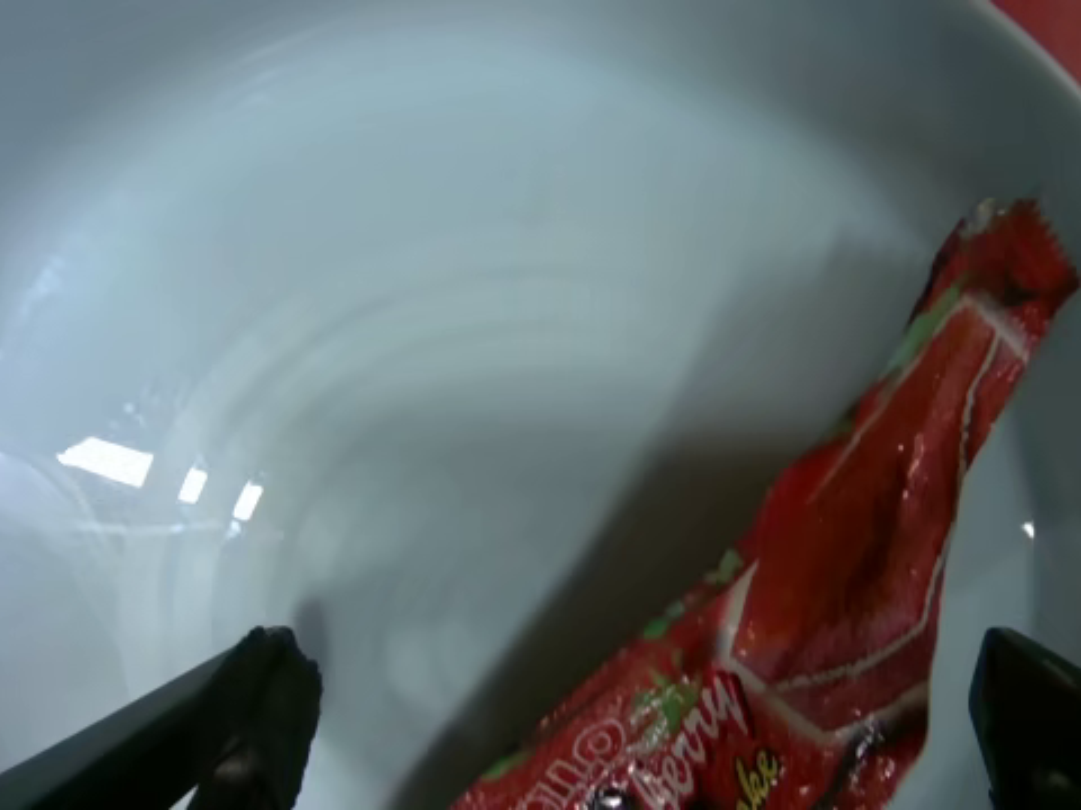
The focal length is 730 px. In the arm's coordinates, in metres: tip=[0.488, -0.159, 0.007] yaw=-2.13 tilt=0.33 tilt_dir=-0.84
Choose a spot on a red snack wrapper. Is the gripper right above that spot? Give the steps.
Red snack wrapper: at (757, 707)
Spot straight below the gripper: (638, 665)
Gap right in the image ≈ 0.013 m
Gap up in the image ≈ 0.002 m
Image right, in the arm's axes = (cos(yaw), sin(yaw)) = (cos(-2.13), sin(-2.13)) = (-0.531, -0.848)
Image up, in the arm's axes = (-sin(yaw), cos(yaw)) = (0.848, -0.531)
Move = gap right · image right + gap up · image up = 0.013 · (-0.531, -0.848) + 0.002 · (0.848, -0.531) = (-0.005, -0.012) m
New position = tip + move = (0.488, -0.159) + (-0.005, -0.012) = (0.483, -0.171) m
Distance to move = √((-0.005)² + (-0.012)²) = 0.013 m
Lined up (within 0.02 m)? 0.013 < 0.02, so yes
